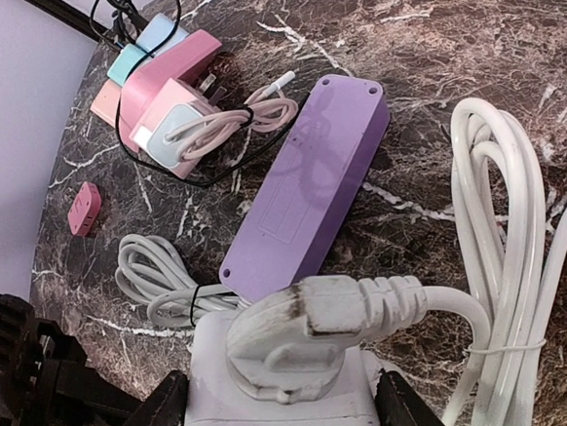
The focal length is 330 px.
The small pink adapter located at (83, 208) is at a depth of 385mm.
The camera is separated from the surface at (18, 372) by 112mm.
Seen from the camera, the surface at (40, 347) lies at a depth of 137mm.
In camera coordinates, the plug located at (299, 328) has a depth of 72mm.
When the surface at (334, 130) and the surface at (92, 44) are compared by distance to the camera, the closer is the surface at (334, 130).
